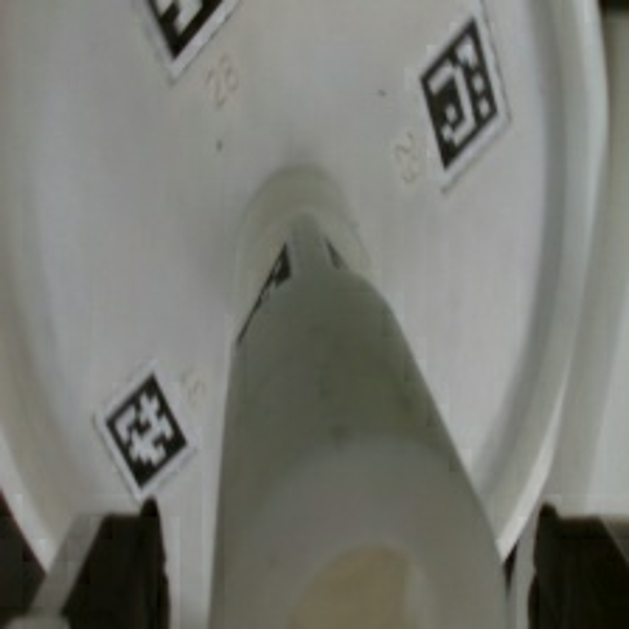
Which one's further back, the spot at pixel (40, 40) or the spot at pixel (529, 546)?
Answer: the spot at pixel (529, 546)
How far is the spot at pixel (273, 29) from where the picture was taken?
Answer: approximately 13.3 centimetres
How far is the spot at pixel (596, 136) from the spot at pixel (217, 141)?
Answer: approximately 11.9 centimetres
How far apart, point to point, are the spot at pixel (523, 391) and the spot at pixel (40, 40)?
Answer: approximately 17.3 centimetres
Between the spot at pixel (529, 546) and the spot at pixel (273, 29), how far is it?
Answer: approximately 15.4 centimetres
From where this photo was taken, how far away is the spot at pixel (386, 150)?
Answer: approximately 14.5 centimetres
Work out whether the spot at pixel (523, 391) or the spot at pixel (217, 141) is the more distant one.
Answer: the spot at pixel (523, 391)
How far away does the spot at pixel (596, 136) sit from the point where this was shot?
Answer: approximately 14.1 centimetres
